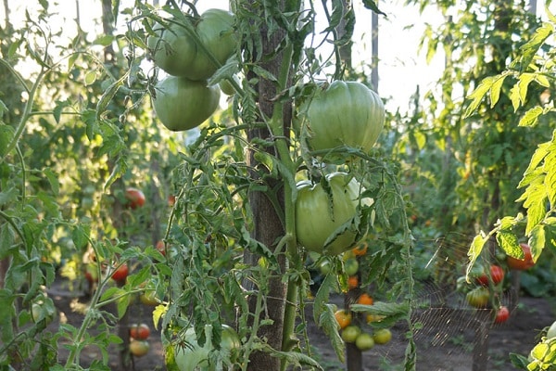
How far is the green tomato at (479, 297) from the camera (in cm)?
252.9
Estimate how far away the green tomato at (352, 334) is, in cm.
272.9
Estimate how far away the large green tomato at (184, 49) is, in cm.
89.3
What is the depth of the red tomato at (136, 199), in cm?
334.8
